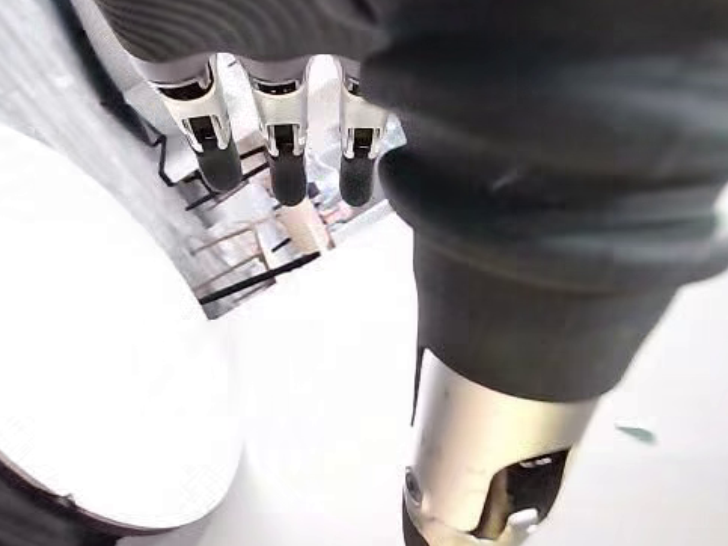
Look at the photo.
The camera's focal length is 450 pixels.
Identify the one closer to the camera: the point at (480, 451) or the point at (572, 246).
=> The point at (572, 246).
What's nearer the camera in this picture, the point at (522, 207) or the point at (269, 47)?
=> The point at (522, 207).
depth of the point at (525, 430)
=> 80 millimetres.
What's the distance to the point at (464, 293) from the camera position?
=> 73 millimetres.
